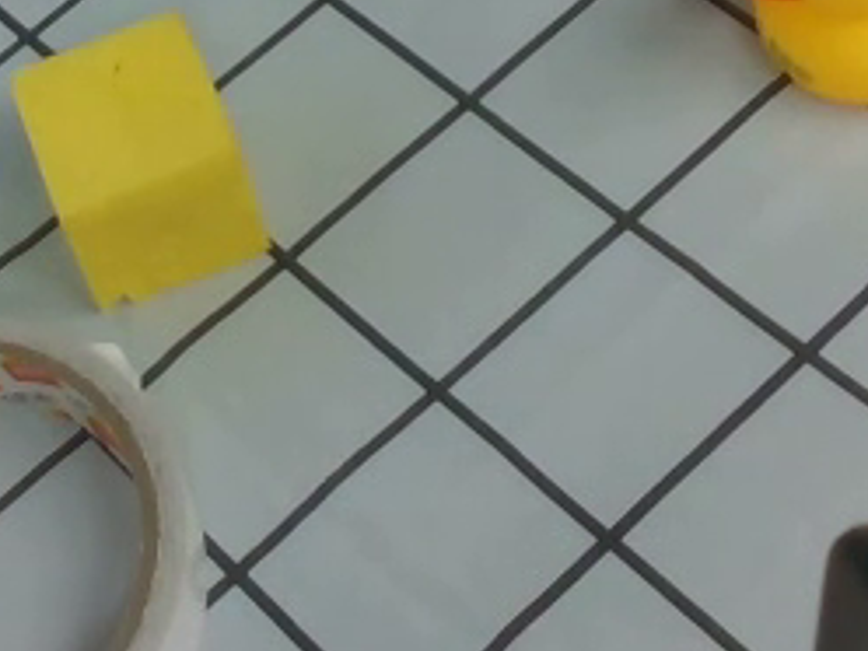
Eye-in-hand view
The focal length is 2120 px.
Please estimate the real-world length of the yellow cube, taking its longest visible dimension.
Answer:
1.9 in
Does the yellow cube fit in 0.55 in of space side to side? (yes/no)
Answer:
No
